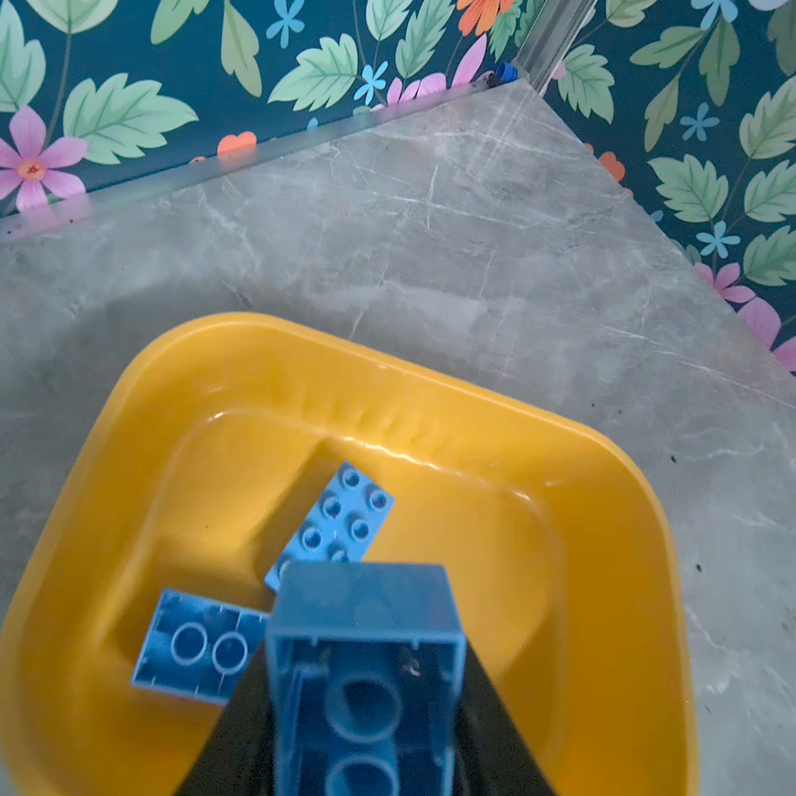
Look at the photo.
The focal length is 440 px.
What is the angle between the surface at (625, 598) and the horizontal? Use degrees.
84
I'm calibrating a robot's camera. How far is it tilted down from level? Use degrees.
59
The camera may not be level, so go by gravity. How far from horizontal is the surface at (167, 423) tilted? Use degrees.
82
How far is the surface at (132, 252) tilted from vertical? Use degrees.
90
